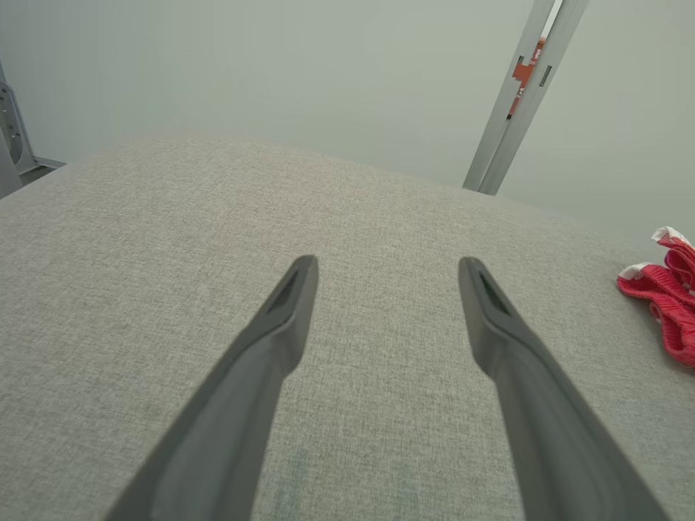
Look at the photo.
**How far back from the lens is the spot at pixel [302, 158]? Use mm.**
408 millimeters

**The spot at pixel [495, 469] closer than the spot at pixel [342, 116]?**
yes

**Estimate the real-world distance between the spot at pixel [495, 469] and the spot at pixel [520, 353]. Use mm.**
131 millimeters

